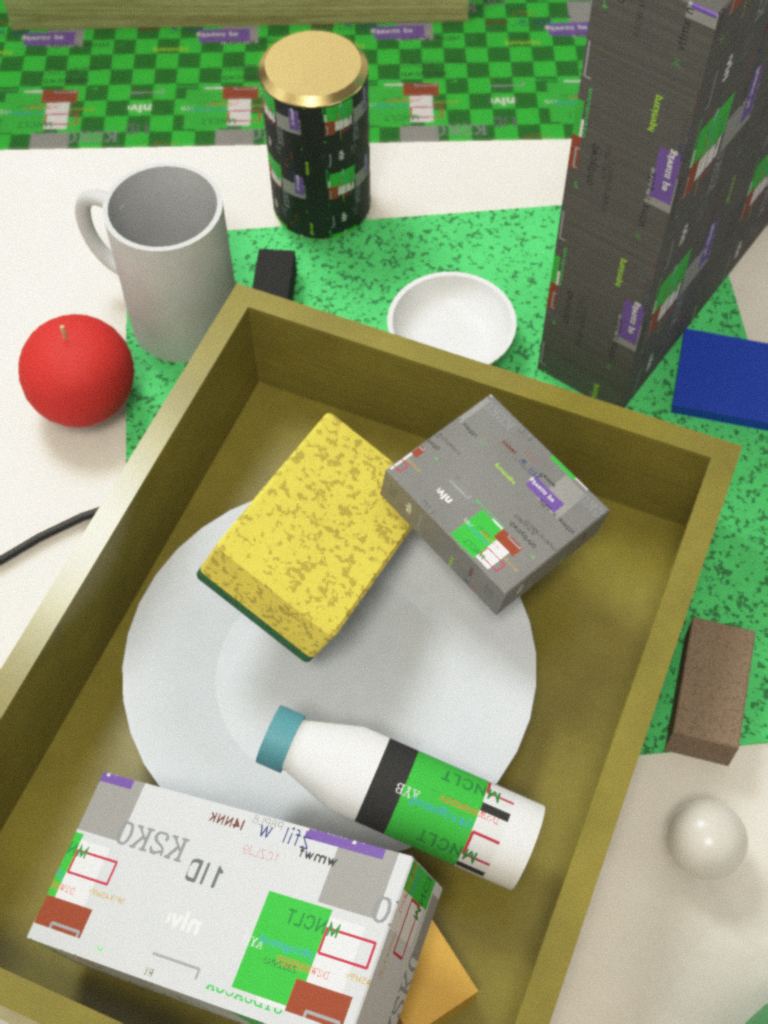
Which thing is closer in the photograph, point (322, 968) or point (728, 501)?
point (322, 968)

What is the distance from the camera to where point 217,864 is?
598mm

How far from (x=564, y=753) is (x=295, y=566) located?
0.175 m

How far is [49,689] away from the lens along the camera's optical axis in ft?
2.245

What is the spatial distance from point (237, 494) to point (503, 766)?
0.231 meters

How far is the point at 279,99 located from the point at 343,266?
0.126 m

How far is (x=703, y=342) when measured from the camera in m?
0.840

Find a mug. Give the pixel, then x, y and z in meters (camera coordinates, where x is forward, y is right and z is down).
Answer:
[168,276], at (0.776, -0.124, -0.136)

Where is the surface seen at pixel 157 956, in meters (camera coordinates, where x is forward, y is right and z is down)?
(0.584, -0.098, 0.193)

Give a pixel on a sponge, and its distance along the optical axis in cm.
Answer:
[309, 541], 68.0 cm

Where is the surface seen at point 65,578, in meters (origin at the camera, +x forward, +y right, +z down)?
(0.680, -0.161, 0.034)

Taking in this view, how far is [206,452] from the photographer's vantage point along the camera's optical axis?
0.786 m

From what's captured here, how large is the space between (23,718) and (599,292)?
38.3 cm

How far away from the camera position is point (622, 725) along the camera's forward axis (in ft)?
2.090

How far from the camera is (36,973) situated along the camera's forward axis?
2.131 feet

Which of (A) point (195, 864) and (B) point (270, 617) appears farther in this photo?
(B) point (270, 617)

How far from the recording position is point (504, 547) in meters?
0.677

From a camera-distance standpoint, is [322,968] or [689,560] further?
[689,560]

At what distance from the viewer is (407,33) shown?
6.571 feet
